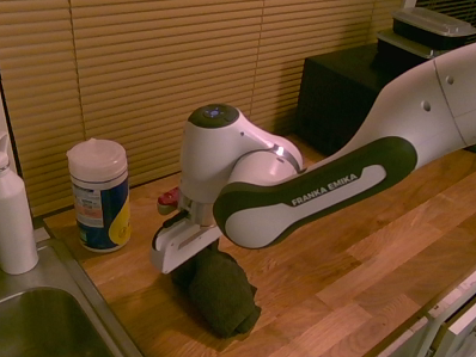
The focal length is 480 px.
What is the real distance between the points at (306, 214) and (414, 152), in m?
0.14
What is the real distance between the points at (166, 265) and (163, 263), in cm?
0.9
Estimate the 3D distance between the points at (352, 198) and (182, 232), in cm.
27.6
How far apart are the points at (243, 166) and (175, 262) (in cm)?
21.0
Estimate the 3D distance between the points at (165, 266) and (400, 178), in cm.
37.6
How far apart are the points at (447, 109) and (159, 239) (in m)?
0.42
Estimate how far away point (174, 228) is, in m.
0.72
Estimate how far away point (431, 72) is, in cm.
53.3
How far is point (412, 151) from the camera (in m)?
0.53
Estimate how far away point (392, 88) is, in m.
0.56
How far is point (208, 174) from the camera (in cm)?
67.0
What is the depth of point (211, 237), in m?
0.80
